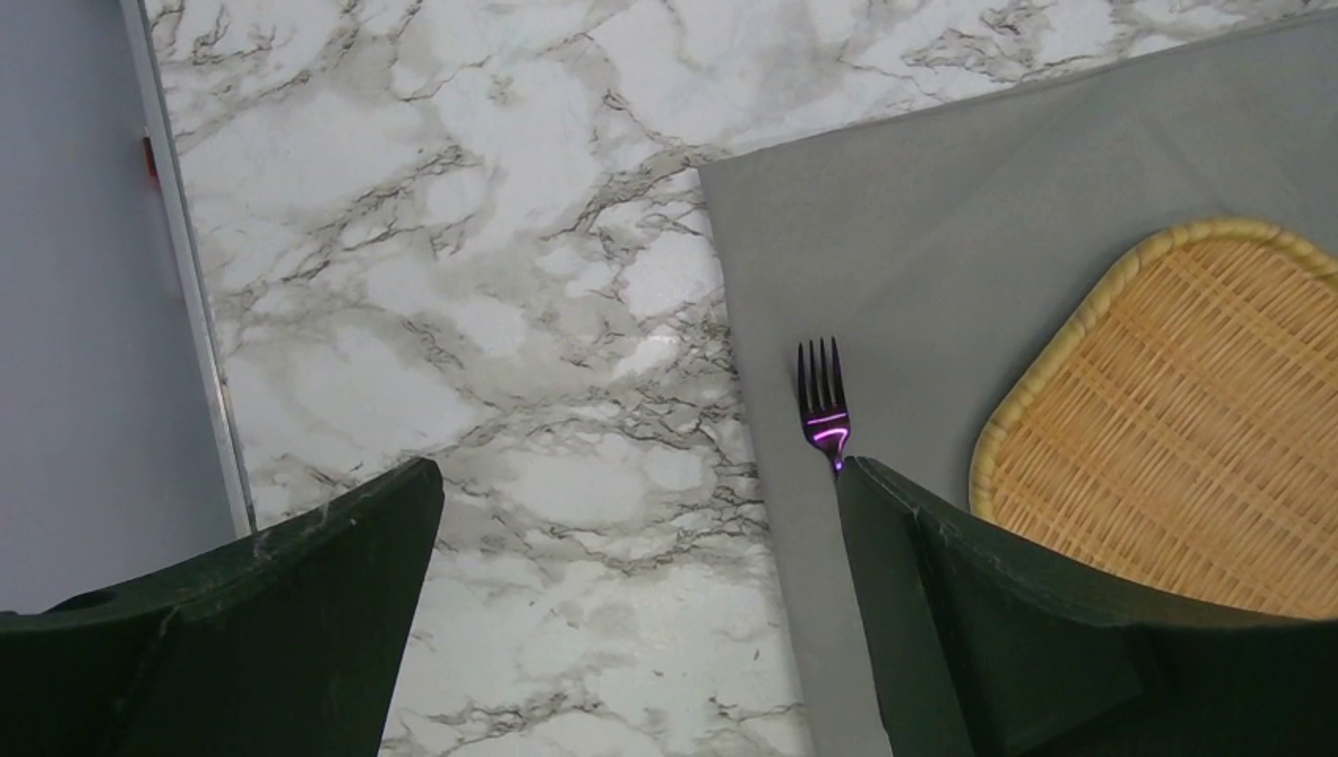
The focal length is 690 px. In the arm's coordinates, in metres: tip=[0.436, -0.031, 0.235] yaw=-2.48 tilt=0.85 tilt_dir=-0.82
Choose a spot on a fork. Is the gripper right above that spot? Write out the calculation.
Fork: at (824, 413)
Spot straight below the gripper: (696, 412)
Gap right in the image ≈ 0.065 m
Gap up in the image ≈ 0.000 m
Image right, in the arm's axes = (cos(yaw), sin(yaw)) = (cos(-2.48), sin(-2.48)) = (-0.789, -0.614)
Image up, in the arm's axes = (-sin(yaw), cos(yaw)) = (0.614, -0.789)
Move = gap right × image right + gap up × image up = 0.065 × (-0.789, -0.614) + 0.000 × (0.614, -0.789) = (-0.051, -0.040) m
New position = tip + move = (0.436, -0.031) + (-0.051, -0.040) = (0.385, -0.071) m
Length of the move = √((-0.051)² + (-0.040)²) = 0.065 m
Lined up (within 0.02 m)? 0.065 ≥ 0.02, so no
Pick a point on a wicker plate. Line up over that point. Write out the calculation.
Wicker plate: at (1154, 464)
Spot straight below the gripper: (696, 412)
Gap right in the image ≈ 0.224 m
Gap up in the image ≈ -0.023 m
Image right, in the arm's axes = (cos(yaw), sin(yaw)) = (cos(-2.48), sin(-2.48)) = (-0.789, -0.614)
Image up, in the arm's axes = (-sin(yaw), cos(yaw)) = (0.614, -0.789)
Move = gap right × image right + gap up × image up = 0.224 × (-0.789, -0.614) + (-0.023) × (0.614, -0.789) = (-0.191, -0.119) m
New position = tip + move = (0.436, -0.031) + (-0.191, -0.119) = (0.245, -0.150) m
Length of the move = √((-0.191)² + (-0.119)²) = 0.225 m
Lined up before moving (within 0.02 m)? 0.225 ≥ 0.02, so no
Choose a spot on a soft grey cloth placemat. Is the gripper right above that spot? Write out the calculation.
Soft grey cloth placemat: at (922, 232)
Spot straight below the gripper: (696, 412)
Gap right in the image ≈ 0.113 m
Gap up in the image ≈ 0.091 m
Image right, in the arm's axes = (cos(yaw), sin(yaw)) = (cos(-2.48), sin(-2.48)) = (-0.789, -0.614)
Image up, in the arm's axes = (-sin(yaw), cos(yaw)) = (0.614, -0.789)
Move = gap right × image right + gap up × image up = 0.113 × (-0.789, -0.614) + 0.091 × (0.614, -0.789) = (-0.033, -0.141) m
New position = tip + move = (0.436, -0.031) + (-0.033, -0.141) = (0.403, -0.172) m
Length of the move = √((-0.033)² + (-0.141)²) = 0.145 m
Lined up (within 0.02 m)? 0.145 ≥ 0.02, so no
